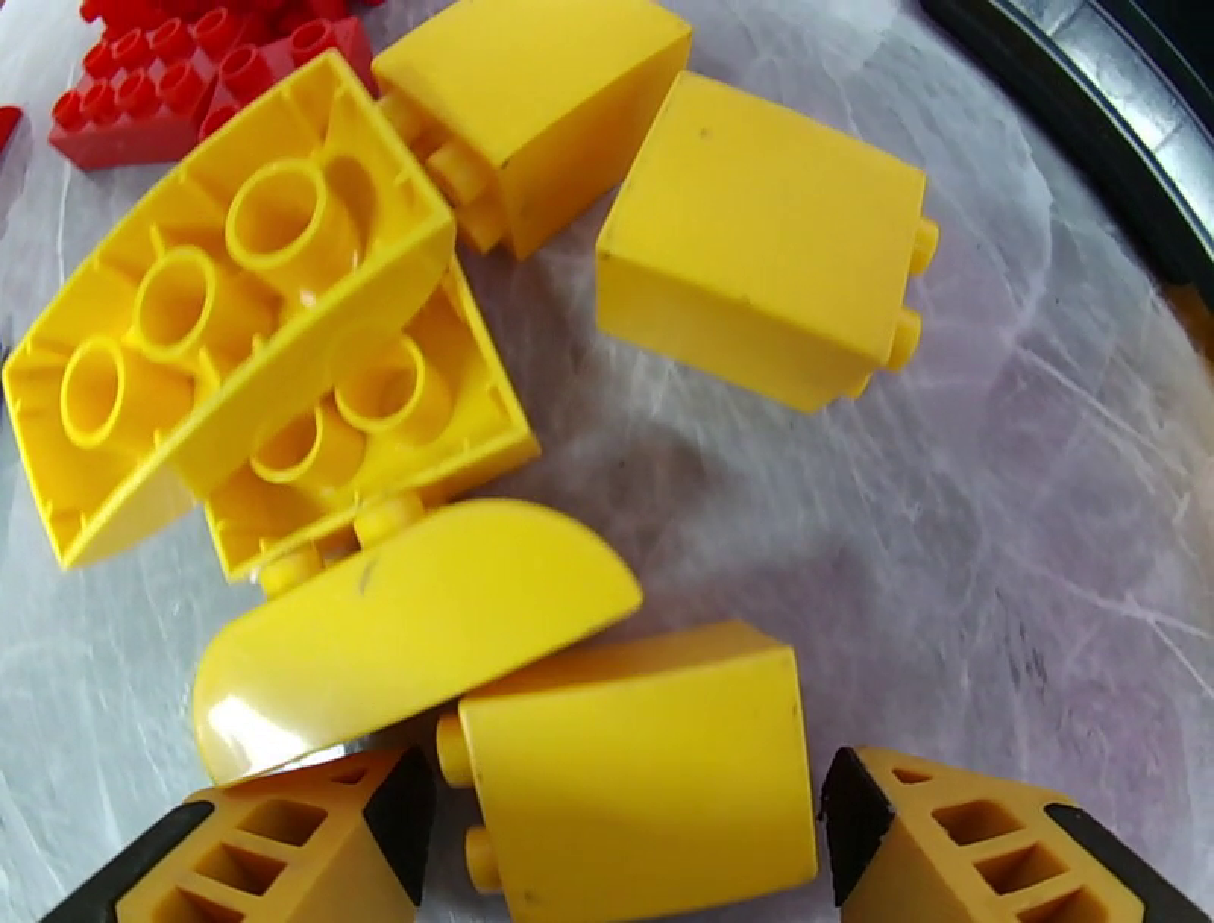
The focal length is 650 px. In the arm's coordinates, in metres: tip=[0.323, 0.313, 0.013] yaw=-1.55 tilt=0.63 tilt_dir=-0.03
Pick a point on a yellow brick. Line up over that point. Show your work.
Yellow brick: pixel (638, 782)
Where the gripper would land: (636, 785)
Gap right in the image ≈ -0.001 m
Gap up in the image ≈ 0.010 m
Image right, in the arm's axes = (cos(yaw), sin(yaw)) = (cos(-1.55), sin(-1.55)) = (0.021, -1.000)
Image up, in the arm's axes = (-sin(yaw), cos(yaw)) = (1.000, 0.021)
Move = gap right × image right + gap up × image up = -0.001 × (0.021, -1.000) + 0.010 × (1.000, 0.021) = (0.010, 0.001) m
New position = tip + move = (0.323, 0.313) + (0.010, 0.001) = (0.333, 0.314) m
Length of the move = √(0.010² + 0.001²) = 0.010 m
Lined up before moving (within 0.02 m)? 0.010 < 0.02, so yes
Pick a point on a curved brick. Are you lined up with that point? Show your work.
Curved brick: pixel (408, 621)
Where the gripper would land: (636, 785)
Gap right in the image ≈ -0.026 m
Gap up in the image ≈ 0.029 m
Image right, in the arm's axes = (cos(yaw), sin(yaw)) = (cos(-1.55), sin(-1.55)) = (0.021, -1.000)
Image up, in the arm's axes = (-sin(yaw), cos(yaw)) = (1.000, 0.021)
Move = gap right × image right + gap up × image up = -0.026 × (0.021, -1.000) + 0.029 × (1.000, 0.021) = (0.028, 0.027) m
New position = tip + move = (0.323, 0.313) + (0.028, 0.027) = (0.351, 0.340) m
Length of the move = √(0.028² + 0.027²) = 0.039 m
Lined up (within 0.02 m)? 0.039 ≥ 0.02, so no
